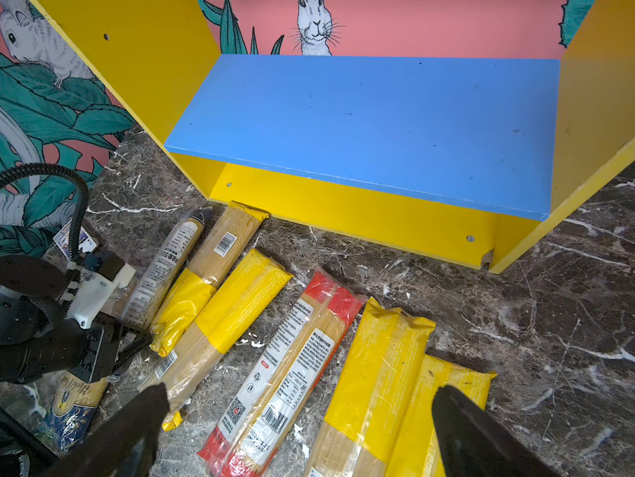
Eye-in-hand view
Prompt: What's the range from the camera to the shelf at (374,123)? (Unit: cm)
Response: 34.7 centimeters

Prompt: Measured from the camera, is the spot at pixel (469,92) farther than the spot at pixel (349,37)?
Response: nope

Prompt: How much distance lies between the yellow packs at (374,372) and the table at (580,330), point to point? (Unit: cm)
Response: 25.3 centimeters

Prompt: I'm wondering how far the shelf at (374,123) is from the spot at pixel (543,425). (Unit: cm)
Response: 37.6 centimeters

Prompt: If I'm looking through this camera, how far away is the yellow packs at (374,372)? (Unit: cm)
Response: 33.0 centimeters

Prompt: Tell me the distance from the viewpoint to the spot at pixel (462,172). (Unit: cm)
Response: 29.8 centimeters

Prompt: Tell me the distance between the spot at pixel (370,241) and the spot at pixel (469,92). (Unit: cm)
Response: 21.8 centimeters

